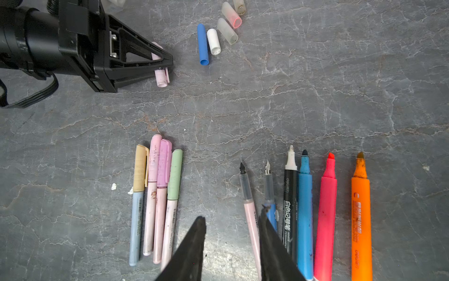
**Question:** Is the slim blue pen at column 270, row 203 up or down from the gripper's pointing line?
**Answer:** Down.

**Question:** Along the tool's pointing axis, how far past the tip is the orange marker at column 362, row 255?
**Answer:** Approx. 1.0 inches.

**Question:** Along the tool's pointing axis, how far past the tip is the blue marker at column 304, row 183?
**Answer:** Approx. 2.7 inches.

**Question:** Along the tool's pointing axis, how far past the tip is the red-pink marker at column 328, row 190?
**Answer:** Approx. 2.5 inches.

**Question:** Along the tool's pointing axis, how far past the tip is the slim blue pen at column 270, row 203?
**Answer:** Approx. 2.5 inches.

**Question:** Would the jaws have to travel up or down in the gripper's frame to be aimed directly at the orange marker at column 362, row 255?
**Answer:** Down.

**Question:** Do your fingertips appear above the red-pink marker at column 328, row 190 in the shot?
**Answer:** No.

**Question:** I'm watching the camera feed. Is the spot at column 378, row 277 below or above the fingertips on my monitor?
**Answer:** Below.

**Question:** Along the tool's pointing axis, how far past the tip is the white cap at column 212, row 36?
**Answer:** Approx. 7.9 inches.

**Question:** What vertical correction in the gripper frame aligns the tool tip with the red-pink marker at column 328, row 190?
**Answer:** Down 1.3 inches.

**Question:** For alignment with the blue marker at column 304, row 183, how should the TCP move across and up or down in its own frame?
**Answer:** Right 3.2 inches / down 1.2 inches.

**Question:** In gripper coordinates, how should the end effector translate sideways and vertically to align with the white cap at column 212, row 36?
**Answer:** Left 1.0 inches / up 4.2 inches.

